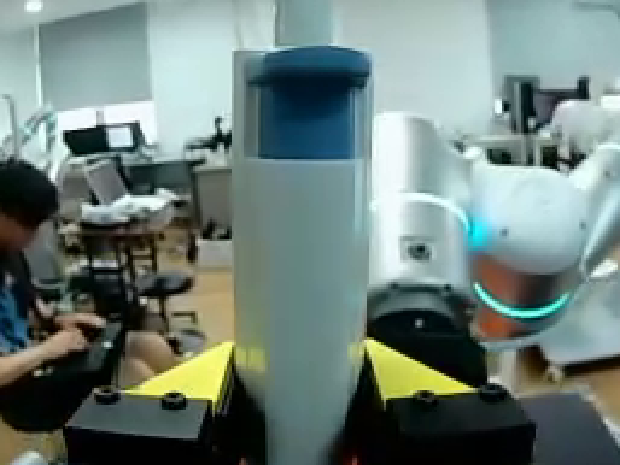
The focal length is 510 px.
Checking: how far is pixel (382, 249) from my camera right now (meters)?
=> 0.351 meters
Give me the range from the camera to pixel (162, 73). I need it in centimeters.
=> 523.3 centimeters
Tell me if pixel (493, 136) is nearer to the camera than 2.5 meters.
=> nope
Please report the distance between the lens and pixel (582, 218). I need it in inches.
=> 15.2 inches
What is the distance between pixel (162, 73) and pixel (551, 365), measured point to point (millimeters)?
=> 4780 millimeters
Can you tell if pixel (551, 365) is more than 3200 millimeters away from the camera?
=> nope
